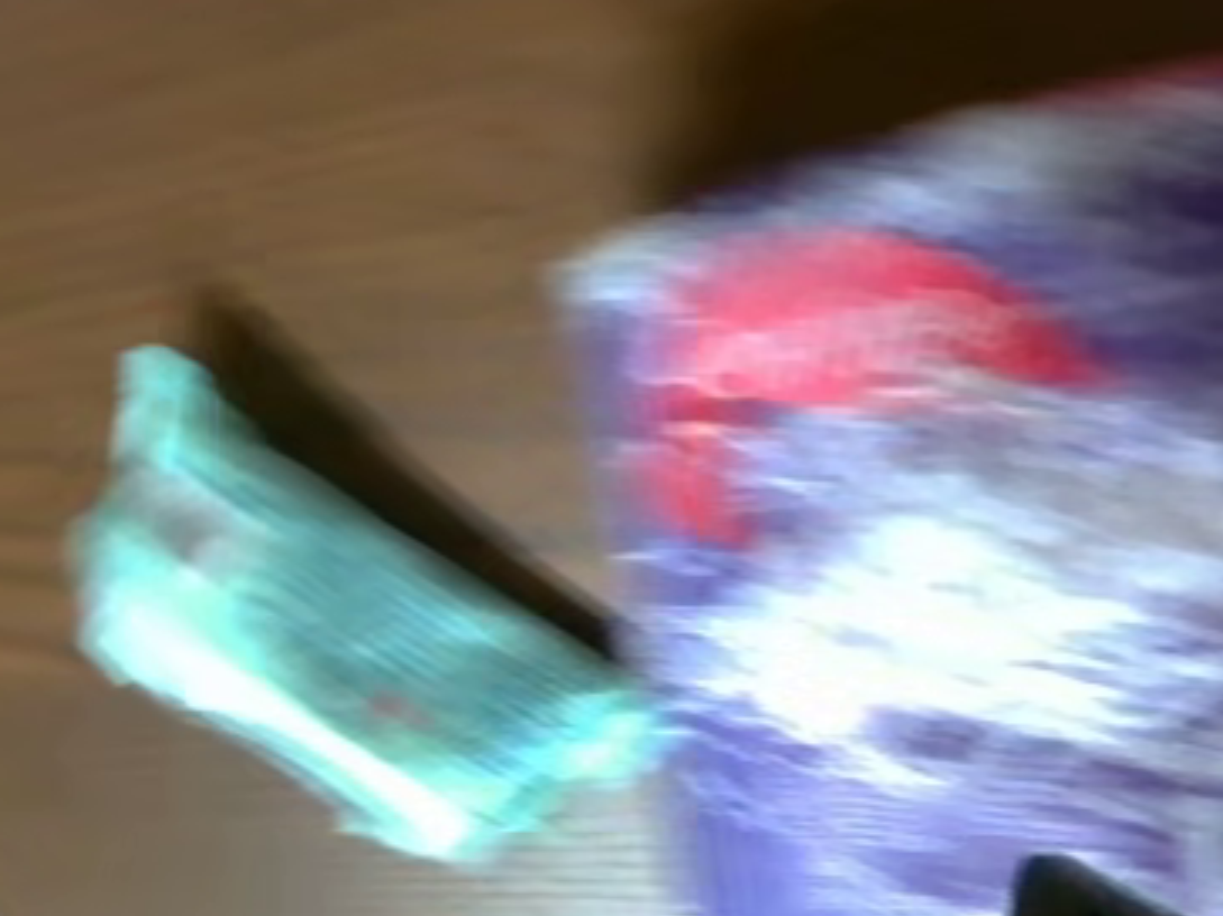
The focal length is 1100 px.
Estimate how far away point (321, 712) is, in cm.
21.8
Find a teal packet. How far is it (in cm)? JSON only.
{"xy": [284, 621], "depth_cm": 22.1}
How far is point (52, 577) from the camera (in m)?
0.273
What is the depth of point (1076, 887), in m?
0.086
